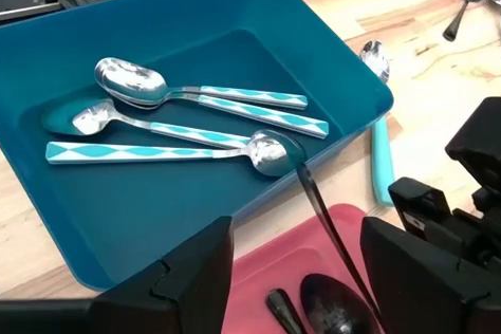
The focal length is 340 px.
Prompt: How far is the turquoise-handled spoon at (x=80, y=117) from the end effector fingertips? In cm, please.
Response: Distance is 22.5cm.

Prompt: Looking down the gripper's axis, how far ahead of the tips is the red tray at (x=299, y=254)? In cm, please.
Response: Around 13.4cm forward.

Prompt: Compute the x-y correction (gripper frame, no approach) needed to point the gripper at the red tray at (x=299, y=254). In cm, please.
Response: To center the red tray at (x=299, y=254) on the tool axis, the gripper moves 1.5cm to the right and 9.6cm down.

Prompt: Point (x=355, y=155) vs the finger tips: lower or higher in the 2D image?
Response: Point (x=355, y=155) is higher in the 2D image.

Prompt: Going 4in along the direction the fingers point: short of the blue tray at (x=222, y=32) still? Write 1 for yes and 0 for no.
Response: 1

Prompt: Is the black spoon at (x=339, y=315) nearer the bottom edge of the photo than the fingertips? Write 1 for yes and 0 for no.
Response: 1.

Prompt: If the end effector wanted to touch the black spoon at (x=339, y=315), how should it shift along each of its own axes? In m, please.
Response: In the end effector's own frame, reaching the black spoon at (x=339, y=315) takes a move of 0.040m to the right, 0.119m down and 0.093m forward.

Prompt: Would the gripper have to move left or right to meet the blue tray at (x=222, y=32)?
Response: Left!

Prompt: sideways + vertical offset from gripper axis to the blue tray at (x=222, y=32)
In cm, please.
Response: In gripper coordinates, pointing the fingers straight at the blue tray at (x=222, y=32) calls for a shift of 5.6cm to the left and 7.1cm up.

